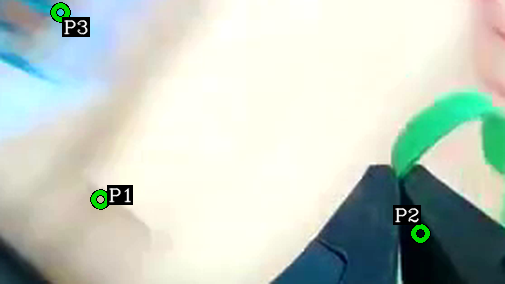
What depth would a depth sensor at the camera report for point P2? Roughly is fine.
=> Depth: 8 cm.
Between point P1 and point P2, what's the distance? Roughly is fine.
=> About 24 cm, straight-line.
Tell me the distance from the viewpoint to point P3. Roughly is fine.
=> About 28 cm.
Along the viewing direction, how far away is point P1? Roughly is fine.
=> Depth: 30 cm.
